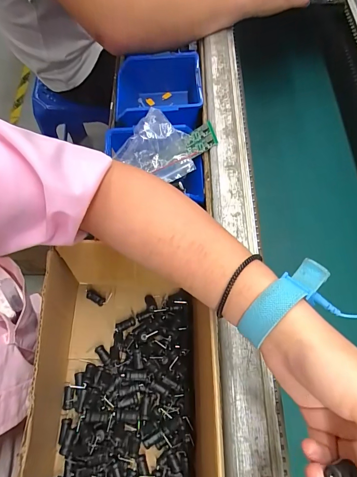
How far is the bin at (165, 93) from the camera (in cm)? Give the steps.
Edges: (115, 89), (201, 89)
Actual size ≈ 14.1 cm
Apparent size = 201 - 115 = 86 px
Focal length ≈ 320 px
Depth = focal length * actual size / apparent size = 320 * 14.1 / 86 = 52.5 cm
